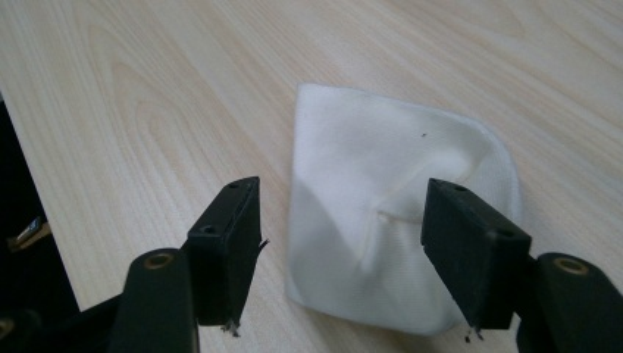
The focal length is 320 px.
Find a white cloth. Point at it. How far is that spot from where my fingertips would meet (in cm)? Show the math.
Where the fingertips would meet: pixel (336, 195), depth ≈ 11.2 cm
White cloth: pixel (376, 143), depth ≈ 12.3 cm
Ahead = object depth - fingertip depth = 12.3 - 11.2 = 1.1 cm
Right of the fingertips ≈ 1.6 cm
Down from the fingertips ≈ -1.9 cm
Distance = √(ahead² + right² + down²) = √(1.1² + 1.6² + (-1.9)²) = 2.7 cm
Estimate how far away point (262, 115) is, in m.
0.16
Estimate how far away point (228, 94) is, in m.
0.17
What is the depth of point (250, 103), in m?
0.16
